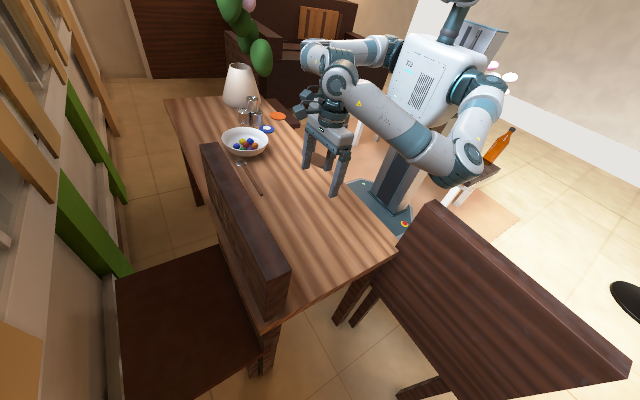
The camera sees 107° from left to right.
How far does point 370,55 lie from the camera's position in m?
0.963

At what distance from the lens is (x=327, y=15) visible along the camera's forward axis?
3129 millimetres

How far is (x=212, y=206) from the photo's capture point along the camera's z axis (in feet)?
2.458

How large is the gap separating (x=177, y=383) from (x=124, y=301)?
0.313 metres

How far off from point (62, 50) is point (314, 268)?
153.7 centimetres

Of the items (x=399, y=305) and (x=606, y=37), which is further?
(x=606, y=37)

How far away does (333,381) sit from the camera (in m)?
1.077

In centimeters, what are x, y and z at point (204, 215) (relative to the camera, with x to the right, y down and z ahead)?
(-77.7, 10.4, 159.7)

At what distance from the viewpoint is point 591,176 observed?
3141 millimetres

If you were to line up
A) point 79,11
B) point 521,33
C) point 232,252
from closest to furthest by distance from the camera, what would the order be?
point 232,252
point 79,11
point 521,33

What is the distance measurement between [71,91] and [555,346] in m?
1.956

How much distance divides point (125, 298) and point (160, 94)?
2.677 metres

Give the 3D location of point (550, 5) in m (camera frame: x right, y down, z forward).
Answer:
(4.521, -3.815, 4.656)

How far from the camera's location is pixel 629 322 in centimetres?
159.5

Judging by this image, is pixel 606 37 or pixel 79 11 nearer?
pixel 79 11

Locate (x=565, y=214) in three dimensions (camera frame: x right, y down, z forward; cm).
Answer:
(246.8, 14.6, 238.6)

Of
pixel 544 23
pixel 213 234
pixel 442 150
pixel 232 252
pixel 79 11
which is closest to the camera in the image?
pixel 442 150

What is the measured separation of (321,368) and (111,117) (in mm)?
2345

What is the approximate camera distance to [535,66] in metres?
5.064

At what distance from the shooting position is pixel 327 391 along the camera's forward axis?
41.25 inches

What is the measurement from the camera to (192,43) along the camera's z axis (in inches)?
112.56

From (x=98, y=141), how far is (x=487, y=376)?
1.981 m

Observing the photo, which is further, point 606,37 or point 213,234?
point 606,37
